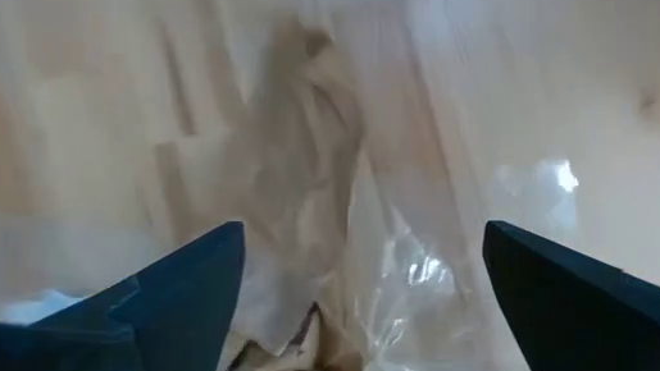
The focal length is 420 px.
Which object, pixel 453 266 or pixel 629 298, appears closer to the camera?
pixel 629 298

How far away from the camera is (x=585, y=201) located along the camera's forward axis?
16.1cm

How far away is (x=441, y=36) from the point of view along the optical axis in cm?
16.1

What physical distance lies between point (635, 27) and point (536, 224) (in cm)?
8.4

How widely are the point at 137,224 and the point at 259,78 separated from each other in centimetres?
8.0

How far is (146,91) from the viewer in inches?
6.76

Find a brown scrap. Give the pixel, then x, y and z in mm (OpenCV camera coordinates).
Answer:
[303,159], at (-11, -11, 168)

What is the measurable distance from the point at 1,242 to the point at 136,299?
16.1cm

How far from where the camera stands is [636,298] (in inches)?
2.59

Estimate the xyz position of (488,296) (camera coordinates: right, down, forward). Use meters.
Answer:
(0.063, 0.044, 0.165)

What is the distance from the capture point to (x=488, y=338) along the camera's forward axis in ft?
0.544

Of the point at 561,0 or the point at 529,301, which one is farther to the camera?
the point at 561,0

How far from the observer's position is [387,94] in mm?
164

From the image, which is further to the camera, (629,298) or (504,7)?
(504,7)

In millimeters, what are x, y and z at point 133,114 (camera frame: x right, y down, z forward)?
(-82, -30, 173)

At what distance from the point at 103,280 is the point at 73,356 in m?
0.151

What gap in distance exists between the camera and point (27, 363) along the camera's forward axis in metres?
0.039

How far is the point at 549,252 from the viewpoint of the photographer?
0.278 feet
